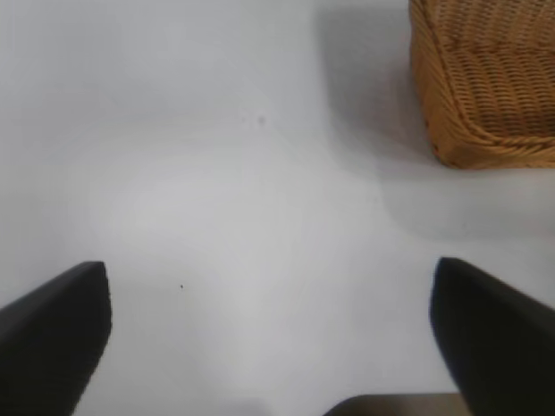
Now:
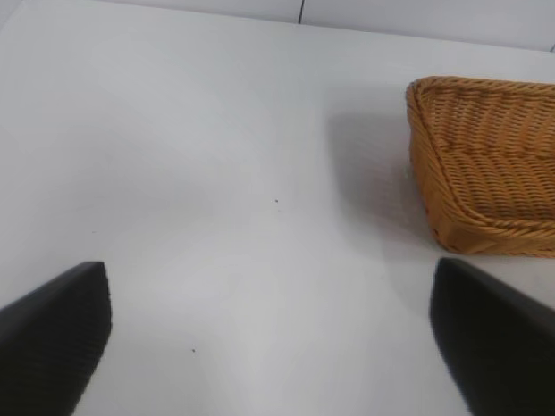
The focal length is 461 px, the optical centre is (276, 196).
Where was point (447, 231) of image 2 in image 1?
[448, 149]
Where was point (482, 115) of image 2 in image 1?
[493, 6]
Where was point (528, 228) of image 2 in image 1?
[539, 144]
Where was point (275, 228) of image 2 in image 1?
[262, 150]
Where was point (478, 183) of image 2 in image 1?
[484, 87]
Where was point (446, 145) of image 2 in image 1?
[451, 43]
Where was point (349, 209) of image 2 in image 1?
[342, 124]
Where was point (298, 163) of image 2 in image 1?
[285, 72]
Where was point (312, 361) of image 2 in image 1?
[305, 291]
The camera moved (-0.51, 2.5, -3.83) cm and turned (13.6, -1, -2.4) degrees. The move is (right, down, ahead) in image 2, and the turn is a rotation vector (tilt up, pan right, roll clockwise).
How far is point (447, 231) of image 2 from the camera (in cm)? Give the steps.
Same point in image 1: (448, 149)
Lens distortion: small
Without the rotation = (448, 149) rotated by (-13.6, 1, 2.4) degrees = (458, 267)
Shift in y = 267 - 231 = 36 px
Pixels from centre = 267 - 196 = 71 px
Depth = (focal length × move down - pixels from centre × move ahead) / shift = (461 × 2.5 - 71 × (-3.83)) / 36 = (1152.5 - (-271.93)) / 36 = 1424.43 / 36 = 39.6 cm
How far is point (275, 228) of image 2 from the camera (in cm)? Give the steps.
Same point in image 1: (262, 150)
Lens distortion: small
Without the rotation = (262, 150) rotated by (-13.6, 1, 2.4) degrees = (270, 260)
Shift in y = 260 - 228 = 32 px
Pixels from centre = 260 - 196 = 64 px
Depth = (focal length × move down - pixels from centre × move ahead) / shift = (461 × 2.5 - 64 × (-3.83)) / 32 = (1152.5 - (-245.12)) / 32 = 1397.62 / 32 = 43.7 cm
